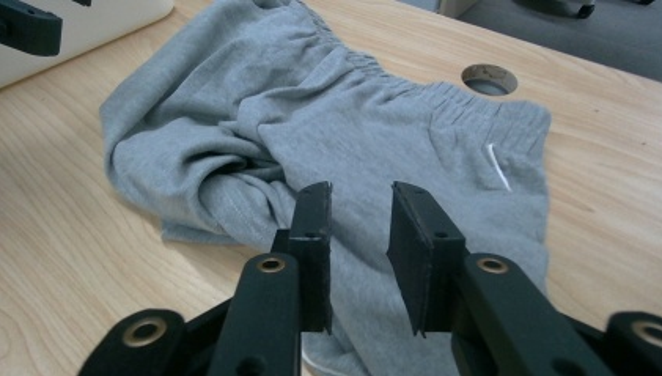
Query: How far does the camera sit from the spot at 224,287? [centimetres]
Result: 20.0 centimetres
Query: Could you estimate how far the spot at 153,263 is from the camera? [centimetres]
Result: 21.0 centimetres
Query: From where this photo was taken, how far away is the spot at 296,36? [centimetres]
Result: 28.2 centimetres
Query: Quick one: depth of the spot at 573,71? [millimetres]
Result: 318 millimetres
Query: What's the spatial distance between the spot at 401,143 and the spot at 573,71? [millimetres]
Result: 212 millimetres
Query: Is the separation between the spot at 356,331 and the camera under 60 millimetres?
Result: nope
